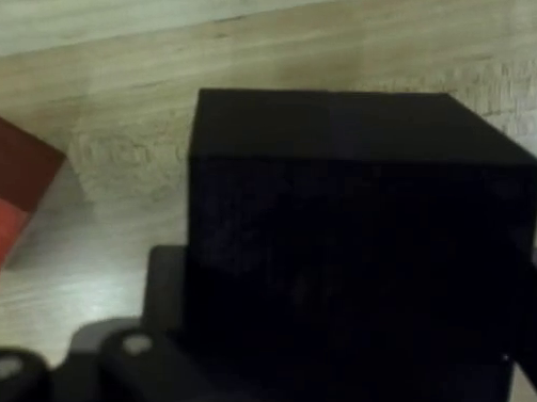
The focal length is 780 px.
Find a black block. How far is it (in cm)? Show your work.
Location: (367, 224)
Opposite edges: (187, 263), (502, 281)
Apparent size = √((502 - 187)² + (281 - 263)²) = 316 px
Real size ≈ 5.9 cm
Distance from the camera = focal length · real size / apparent size = 780 · 5.9 / 316 = 14.6 cm
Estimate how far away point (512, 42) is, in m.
0.24
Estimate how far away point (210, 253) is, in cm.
14.7
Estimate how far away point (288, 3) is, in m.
0.24
